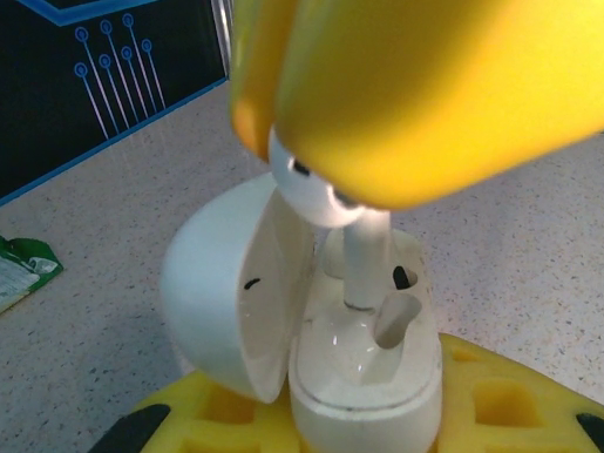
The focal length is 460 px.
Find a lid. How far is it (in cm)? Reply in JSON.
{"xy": [233, 283], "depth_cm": 5.1}
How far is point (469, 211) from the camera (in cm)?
44.5
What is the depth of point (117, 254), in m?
0.403
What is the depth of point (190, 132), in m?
0.605
